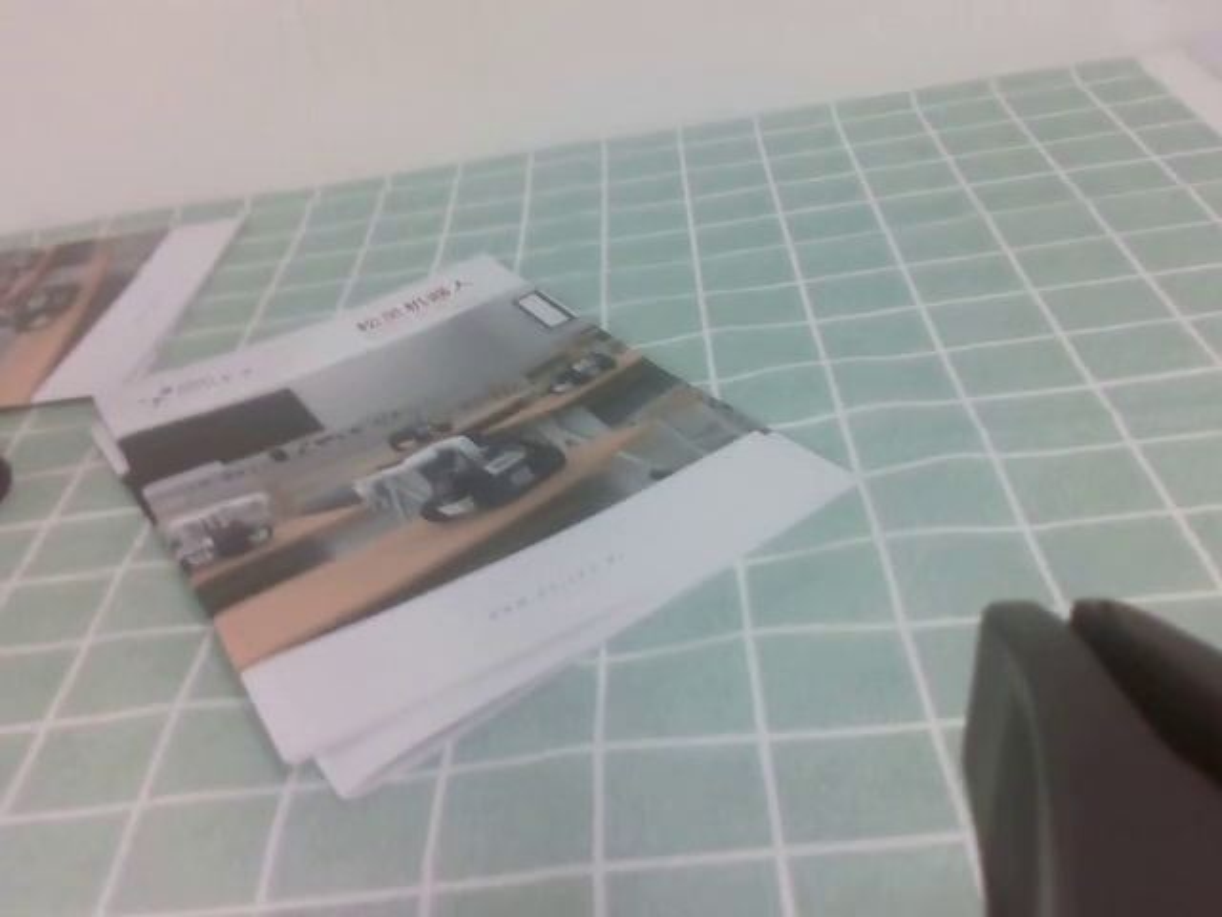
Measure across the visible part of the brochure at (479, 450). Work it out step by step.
Real size: about 21.1 cm
Edge pixels: (205, 608), (642, 357)
Size in the image = sqrt((642 - 205)^2 + (608 - 357)^2) = 504 px
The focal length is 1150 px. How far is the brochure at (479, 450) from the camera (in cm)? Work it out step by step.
Depth = focal length * real size / size in the image = 1150 * 21.1 / 504 = 48.1 cm
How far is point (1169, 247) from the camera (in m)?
0.513
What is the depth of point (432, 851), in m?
0.324
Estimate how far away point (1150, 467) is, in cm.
39.7
